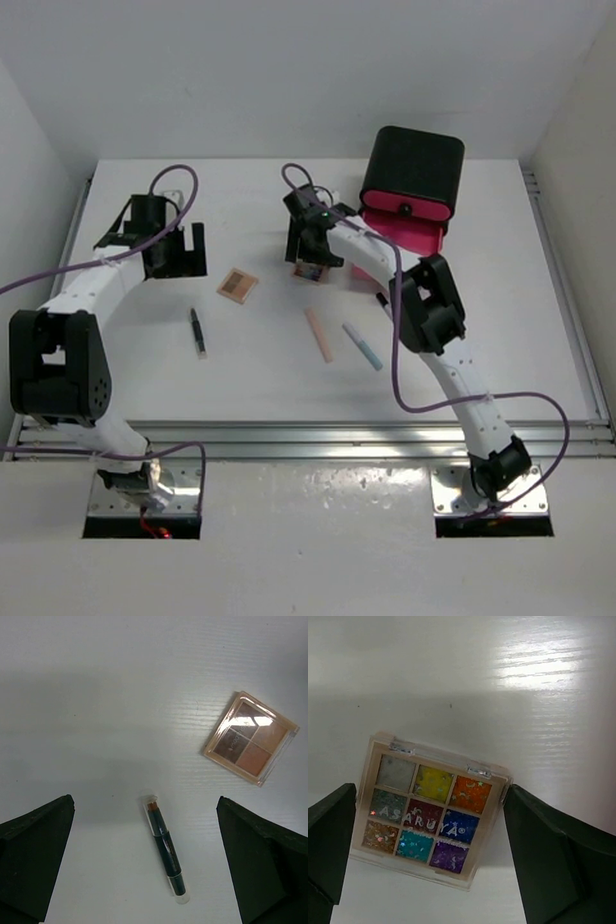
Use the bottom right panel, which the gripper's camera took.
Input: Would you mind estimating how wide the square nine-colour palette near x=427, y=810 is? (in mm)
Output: 65 mm
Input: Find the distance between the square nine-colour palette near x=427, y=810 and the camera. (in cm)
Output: 14.4 cm
